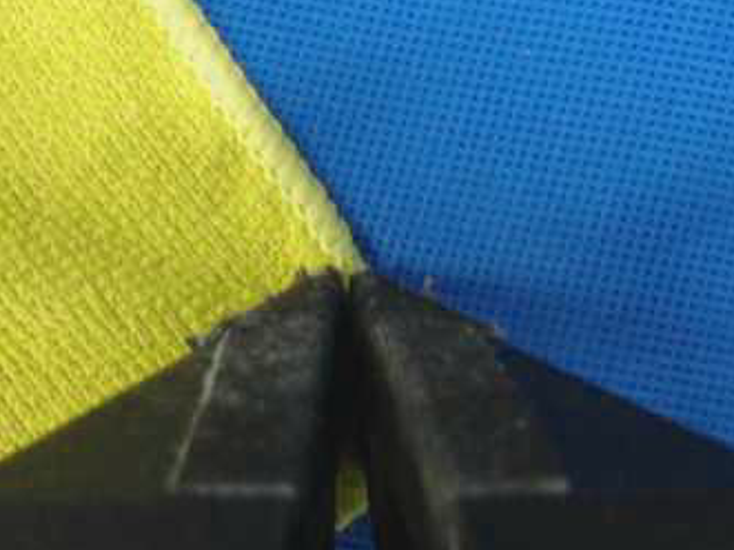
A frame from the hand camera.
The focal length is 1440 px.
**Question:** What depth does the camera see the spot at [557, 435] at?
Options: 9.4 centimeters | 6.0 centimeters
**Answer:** 9.4 centimeters

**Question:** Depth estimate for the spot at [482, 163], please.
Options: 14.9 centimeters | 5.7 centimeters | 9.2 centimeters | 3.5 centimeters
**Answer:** 14.9 centimeters

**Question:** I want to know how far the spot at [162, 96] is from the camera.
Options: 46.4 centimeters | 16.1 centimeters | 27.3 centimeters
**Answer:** 16.1 centimeters

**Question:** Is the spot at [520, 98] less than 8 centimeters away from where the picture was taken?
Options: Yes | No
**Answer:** No

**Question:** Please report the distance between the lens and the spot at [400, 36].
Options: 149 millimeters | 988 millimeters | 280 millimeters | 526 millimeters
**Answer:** 149 millimeters

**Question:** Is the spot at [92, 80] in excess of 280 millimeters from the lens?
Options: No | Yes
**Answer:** No

